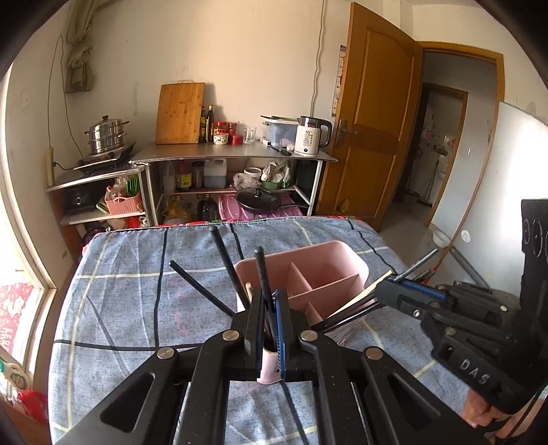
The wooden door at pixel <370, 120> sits 119.0 centimeters from the camera.
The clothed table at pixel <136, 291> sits 31.0 centimeters from the camera.
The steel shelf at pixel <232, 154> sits 105.9 centimeters from the camera.
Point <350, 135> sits 123.4 centimeters from the camera.
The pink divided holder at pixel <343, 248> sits 26.2 centimeters from the camera.
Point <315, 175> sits 126.1 centimeters from the camera.
